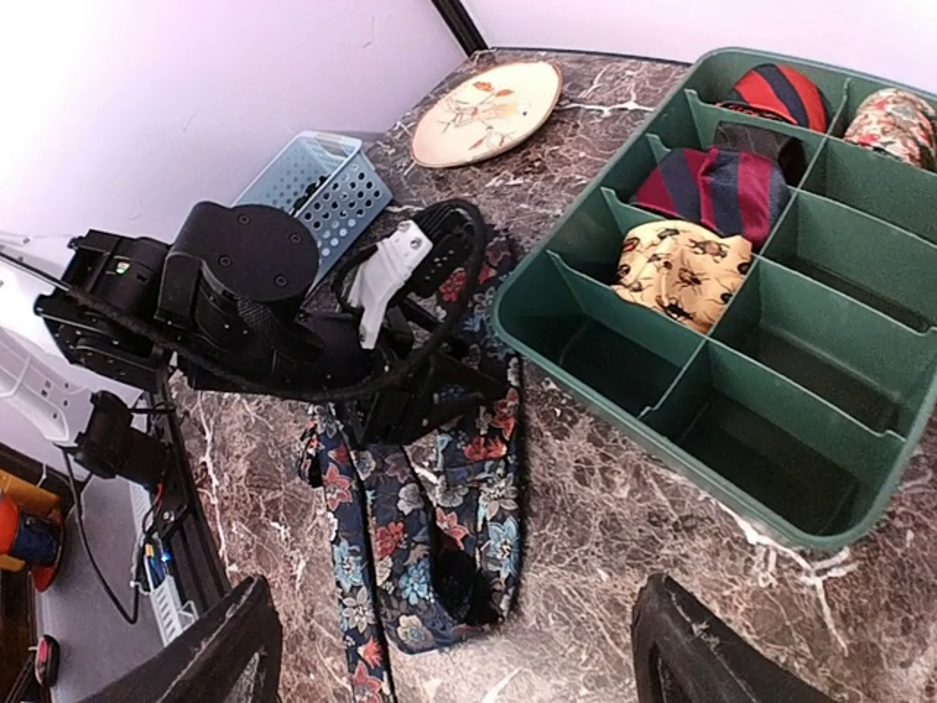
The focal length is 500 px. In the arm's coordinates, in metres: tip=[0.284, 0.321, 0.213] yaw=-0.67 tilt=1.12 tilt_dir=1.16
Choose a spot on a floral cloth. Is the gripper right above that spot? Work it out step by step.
Floral cloth: at (431, 582)
Where the gripper would land: (629, 627)
Offset right in the image ≈ -0.108 m
Offset up in the image ≈ 0.036 m
Image right, in the arm's axes = (cos(yaw), sin(yaw)) = (cos(-0.67), sin(-0.67)) = (0.784, -0.621)
Image up, in the arm's axes = (-sin(yaw), cos(yaw)) = (0.621, 0.784)
Move = offset right * image right + offset up * image up = -0.108 * (0.784, -0.621) + 0.036 * (0.621, 0.784) = (-0.062, 0.095) m
Target = tip + move = (0.284, 0.321) + (-0.062, 0.095) = (0.222, 0.416) m
Length of the move = sqrt((-0.062)^2 + 0.095^2) = 0.113 m
Lined up (within 0.02 m)? 0.113 >= 0.02, so no
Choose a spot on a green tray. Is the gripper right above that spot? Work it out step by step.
Green tray: at (795, 409)
Where the gripper would land: (629, 627)
Offset right in the image ≈ 0.112 m
Offset up in the image ≈ 0.087 m
Image right, in the arm's axes = (cos(yaw), sin(yaw)) = (cos(-0.67), sin(-0.67)) = (0.784, -0.621)
Image up, in the arm's axes = (-sin(yaw), cos(yaw)) = (0.621, 0.784)
Move = offset right * image right + offset up * image up = 0.112 * (0.784, -0.621) + 0.087 * (0.621, 0.784) = (0.142, -0.001) m
Target = tip + move = (0.284, 0.321) + (0.142, -0.001) = (0.426, 0.320) m
Length of the move = sqrt(0.142^2 + (-0.001)^2) = 0.142 m
Lined up (within 0.02 m)? 0.142 >= 0.02, so no
